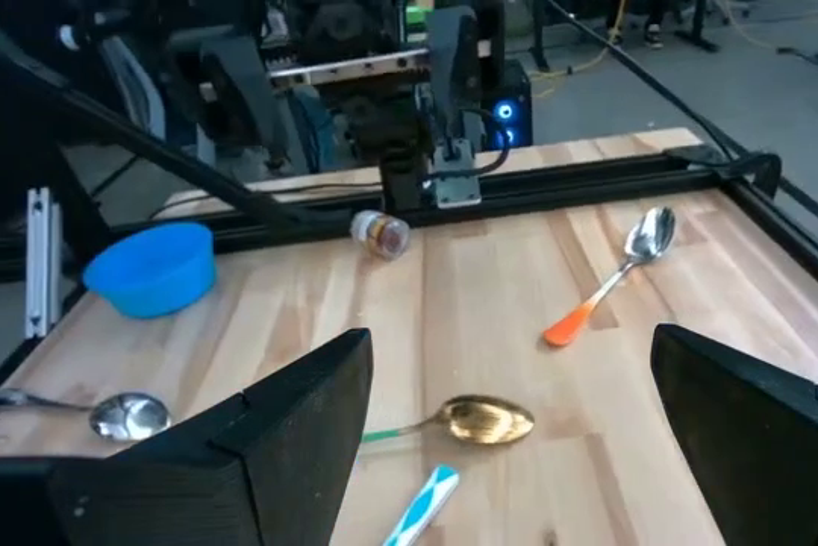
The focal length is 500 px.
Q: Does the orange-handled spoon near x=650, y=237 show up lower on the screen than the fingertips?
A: no
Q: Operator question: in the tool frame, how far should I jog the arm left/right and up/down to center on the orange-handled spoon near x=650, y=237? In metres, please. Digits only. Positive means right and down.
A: [0.153, 0.080]
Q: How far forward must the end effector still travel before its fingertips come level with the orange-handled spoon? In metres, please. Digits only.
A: 0.358
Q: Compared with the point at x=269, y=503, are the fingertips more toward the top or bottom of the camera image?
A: top
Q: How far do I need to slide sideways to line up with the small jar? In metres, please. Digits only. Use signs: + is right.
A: -0.112
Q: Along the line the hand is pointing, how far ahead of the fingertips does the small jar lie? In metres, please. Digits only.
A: 0.396
